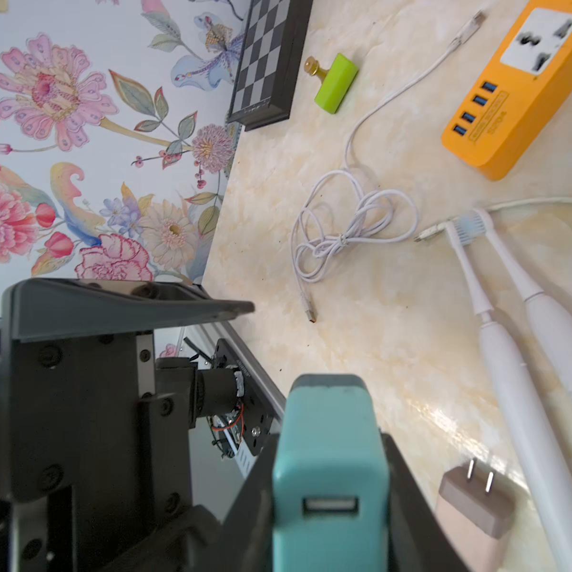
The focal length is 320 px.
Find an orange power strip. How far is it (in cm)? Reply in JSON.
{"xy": [556, 40], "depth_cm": 20.1}
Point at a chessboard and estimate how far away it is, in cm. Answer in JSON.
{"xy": [264, 84], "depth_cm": 49.9}
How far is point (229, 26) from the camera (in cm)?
62.9
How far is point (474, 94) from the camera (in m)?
0.239
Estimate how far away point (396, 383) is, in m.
0.292
